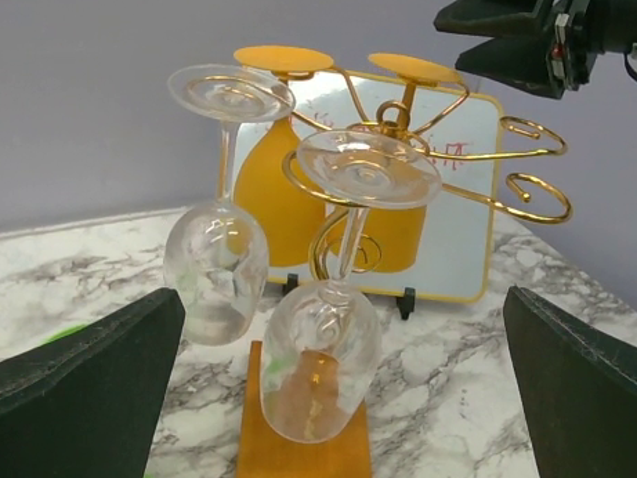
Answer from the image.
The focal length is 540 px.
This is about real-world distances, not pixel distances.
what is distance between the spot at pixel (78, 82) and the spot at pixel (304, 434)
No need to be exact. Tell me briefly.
20 in or so.
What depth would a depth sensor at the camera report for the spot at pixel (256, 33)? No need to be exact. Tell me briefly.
Roughly 28 in.
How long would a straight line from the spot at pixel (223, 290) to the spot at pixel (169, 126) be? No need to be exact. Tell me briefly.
Around 18 in, point to point.
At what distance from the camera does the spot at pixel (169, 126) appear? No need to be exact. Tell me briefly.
Depth: 29 in.
